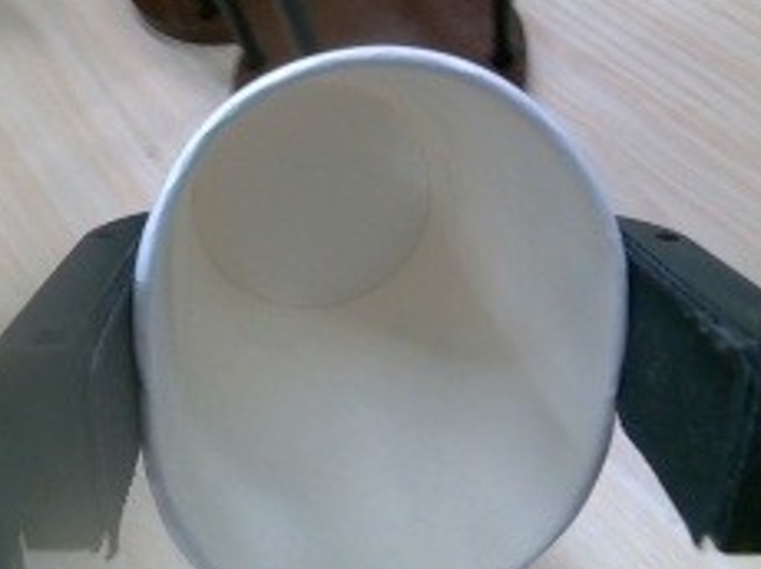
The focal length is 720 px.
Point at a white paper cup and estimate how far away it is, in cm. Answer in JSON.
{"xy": [378, 276], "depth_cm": 15.9}
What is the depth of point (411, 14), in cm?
26.6
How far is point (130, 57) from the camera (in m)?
0.31
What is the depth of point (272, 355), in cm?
13.5
